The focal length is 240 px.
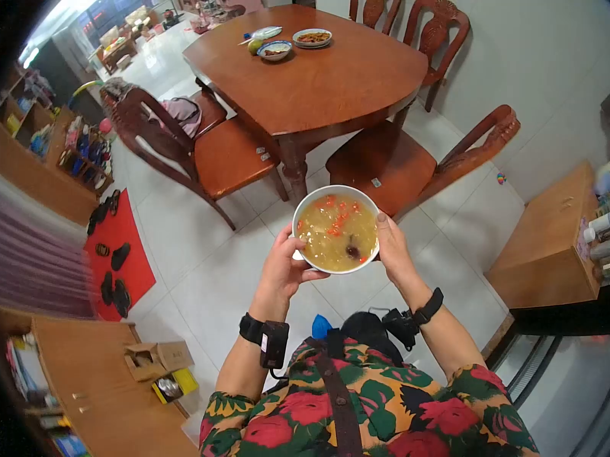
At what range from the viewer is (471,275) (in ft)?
3.729

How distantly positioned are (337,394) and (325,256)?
217mm

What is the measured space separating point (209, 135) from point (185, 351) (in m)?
1.282

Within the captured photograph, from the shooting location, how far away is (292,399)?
0.235 m

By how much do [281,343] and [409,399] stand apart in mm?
180

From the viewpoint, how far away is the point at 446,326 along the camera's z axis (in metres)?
0.289

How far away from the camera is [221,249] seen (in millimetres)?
1339

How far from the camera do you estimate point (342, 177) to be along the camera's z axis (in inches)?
39.06

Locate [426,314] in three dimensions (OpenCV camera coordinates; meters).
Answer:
(0.186, 0.136, 0.313)

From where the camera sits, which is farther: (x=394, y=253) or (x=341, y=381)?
(x=394, y=253)

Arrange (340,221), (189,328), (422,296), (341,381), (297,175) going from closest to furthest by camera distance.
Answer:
(341,381) < (422,296) < (340,221) < (297,175) < (189,328)

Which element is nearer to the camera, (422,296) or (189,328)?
(422,296)

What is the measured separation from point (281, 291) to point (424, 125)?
6.188ft

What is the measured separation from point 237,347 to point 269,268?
13.3cm

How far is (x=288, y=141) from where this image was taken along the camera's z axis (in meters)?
0.777

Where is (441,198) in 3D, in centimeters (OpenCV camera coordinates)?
(91.5, -20.2, 138.4)

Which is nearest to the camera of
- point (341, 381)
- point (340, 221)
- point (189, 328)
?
point (341, 381)

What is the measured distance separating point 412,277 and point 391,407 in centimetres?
20.0

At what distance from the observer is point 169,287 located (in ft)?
4.369

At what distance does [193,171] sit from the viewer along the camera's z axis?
1153 mm

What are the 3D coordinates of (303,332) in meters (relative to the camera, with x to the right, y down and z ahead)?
(-0.018, 0.585, 1.230)

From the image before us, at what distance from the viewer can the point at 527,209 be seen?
130.7 cm
